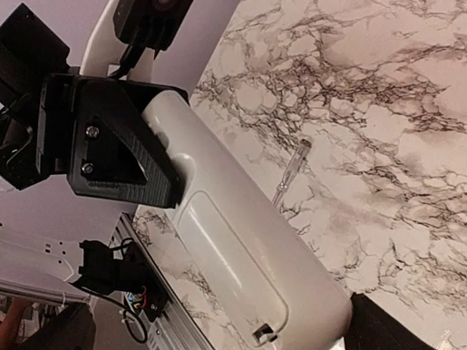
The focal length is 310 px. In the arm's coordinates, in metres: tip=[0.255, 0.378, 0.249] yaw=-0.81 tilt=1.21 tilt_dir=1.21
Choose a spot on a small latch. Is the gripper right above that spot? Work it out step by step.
Small latch: pixel (263, 336)
Spot straight below the gripper: (234, 319)
Error right in the image: about 0.013 m
Error up in the image: about -0.007 m
Image right, in the arm's axes = (cos(yaw), sin(yaw)) = (cos(-0.81), sin(-0.81)) = (0.689, -0.724)
Image up, in the arm's axes = (-sin(yaw), cos(yaw)) = (0.724, 0.689)
Move = error right * image right + error up * image up = 0.013 * (0.689, -0.724) + (-0.007) * (0.724, 0.689) = (0.004, -0.014) m
Target = tip + move = (0.255, 0.378) + (0.004, -0.014) = (0.259, 0.364) m
Length of the move = sqrt(0.004^2 + (-0.014)^2) = 0.015 m
Lined up (within 0.02 m)? 0.015 < 0.02, so yes
